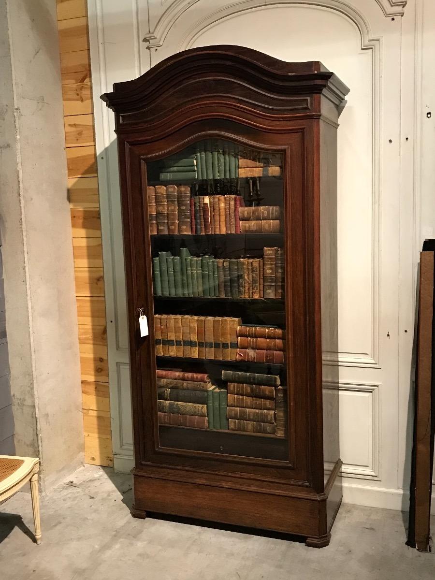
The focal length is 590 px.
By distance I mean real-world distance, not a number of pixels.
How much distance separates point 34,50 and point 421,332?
7.69ft

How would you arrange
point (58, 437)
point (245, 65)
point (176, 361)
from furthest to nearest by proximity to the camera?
point (58, 437) > point (176, 361) > point (245, 65)

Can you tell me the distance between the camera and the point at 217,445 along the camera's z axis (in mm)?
2676

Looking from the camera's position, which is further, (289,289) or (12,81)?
(12,81)

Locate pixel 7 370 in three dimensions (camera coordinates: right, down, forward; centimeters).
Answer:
(-110, 42, 307)

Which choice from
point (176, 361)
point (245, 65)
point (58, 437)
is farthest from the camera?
point (58, 437)

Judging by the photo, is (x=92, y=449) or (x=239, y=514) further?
(x=92, y=449)

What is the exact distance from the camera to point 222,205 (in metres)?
2.55

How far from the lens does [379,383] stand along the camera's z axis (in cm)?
278

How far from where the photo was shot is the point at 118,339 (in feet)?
10.7

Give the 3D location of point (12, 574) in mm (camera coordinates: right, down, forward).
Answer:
(-846, 1174, 2412)

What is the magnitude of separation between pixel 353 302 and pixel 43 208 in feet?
5.48

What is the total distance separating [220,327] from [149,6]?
1665 millimetres

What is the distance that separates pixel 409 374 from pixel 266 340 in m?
0.72

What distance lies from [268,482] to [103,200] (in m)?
1.69

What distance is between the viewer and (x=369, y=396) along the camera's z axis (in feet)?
9.24

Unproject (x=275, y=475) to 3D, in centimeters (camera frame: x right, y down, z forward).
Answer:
(25, 81, 256)

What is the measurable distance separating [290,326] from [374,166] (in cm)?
85

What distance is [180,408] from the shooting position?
2738mm

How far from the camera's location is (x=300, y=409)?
8.20ft

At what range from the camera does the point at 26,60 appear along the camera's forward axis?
2.94m

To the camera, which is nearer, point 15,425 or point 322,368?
point 322,368

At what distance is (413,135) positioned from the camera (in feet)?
8.48
